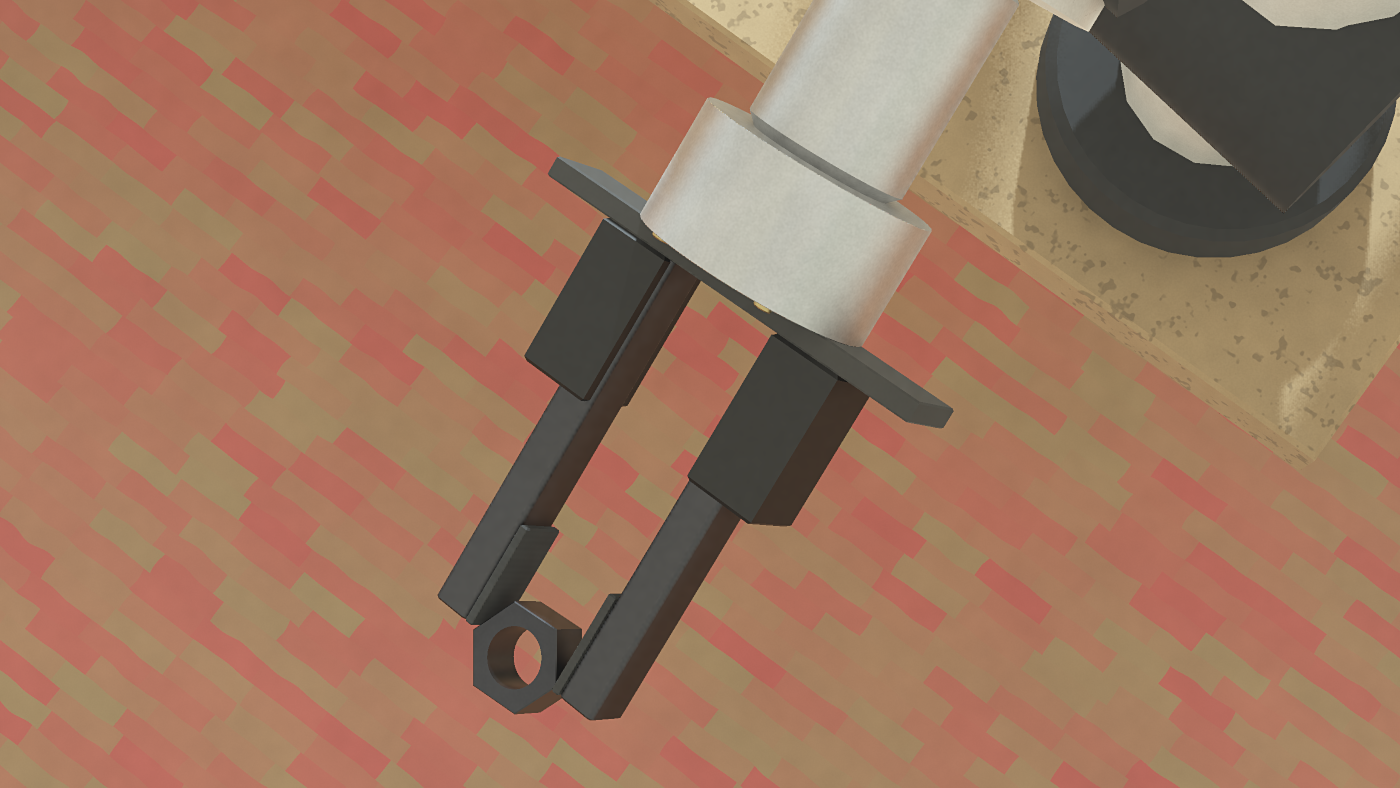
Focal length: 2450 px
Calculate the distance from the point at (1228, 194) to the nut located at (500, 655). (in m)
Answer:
~0.417 m
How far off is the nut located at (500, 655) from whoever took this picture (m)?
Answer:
~0.653 m
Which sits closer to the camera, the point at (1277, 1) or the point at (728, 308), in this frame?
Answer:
the point at (1277, 1)
